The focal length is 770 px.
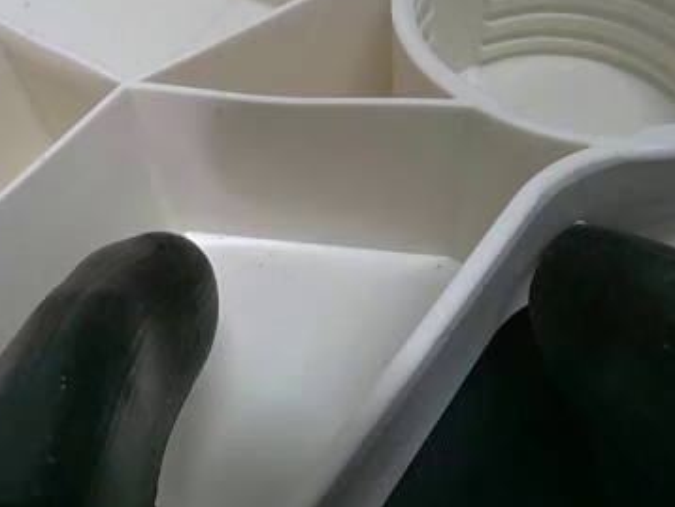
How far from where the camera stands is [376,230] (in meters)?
0.110

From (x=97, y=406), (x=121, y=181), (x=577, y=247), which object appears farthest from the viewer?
(x=121, y=181)

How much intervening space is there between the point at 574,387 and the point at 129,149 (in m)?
0.069

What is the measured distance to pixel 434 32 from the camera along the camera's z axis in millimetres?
123

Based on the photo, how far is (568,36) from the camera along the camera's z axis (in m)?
0.132

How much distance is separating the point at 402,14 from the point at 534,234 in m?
0.036

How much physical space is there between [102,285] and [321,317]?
39mm

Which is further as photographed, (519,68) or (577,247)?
(519,68)

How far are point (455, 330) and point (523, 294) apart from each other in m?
0.022

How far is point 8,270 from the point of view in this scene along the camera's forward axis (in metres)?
0.097

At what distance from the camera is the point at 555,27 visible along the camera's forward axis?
0.131 meters

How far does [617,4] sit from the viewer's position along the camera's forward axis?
0.408 feet

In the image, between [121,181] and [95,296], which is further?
[121,181]

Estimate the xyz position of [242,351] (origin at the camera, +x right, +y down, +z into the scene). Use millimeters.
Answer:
(-14, 14, 112)

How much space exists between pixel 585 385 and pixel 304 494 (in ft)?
0.113

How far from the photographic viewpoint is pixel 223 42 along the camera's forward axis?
12.2 centimetres

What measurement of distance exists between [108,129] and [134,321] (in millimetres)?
42

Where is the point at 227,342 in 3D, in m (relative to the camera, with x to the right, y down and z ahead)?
(-0.017, 0.013, 0.115)

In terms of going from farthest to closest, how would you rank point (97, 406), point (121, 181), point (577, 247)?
1. point (121, 181)
2. point (577, 247)
3. point (97, 406)

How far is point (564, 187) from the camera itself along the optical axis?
0.075 meters

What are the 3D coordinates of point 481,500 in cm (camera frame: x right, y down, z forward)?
(1.9, 3.2, 10.1)

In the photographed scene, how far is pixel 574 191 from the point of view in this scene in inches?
3.01

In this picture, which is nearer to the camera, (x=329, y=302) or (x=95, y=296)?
(x=95, y=296)
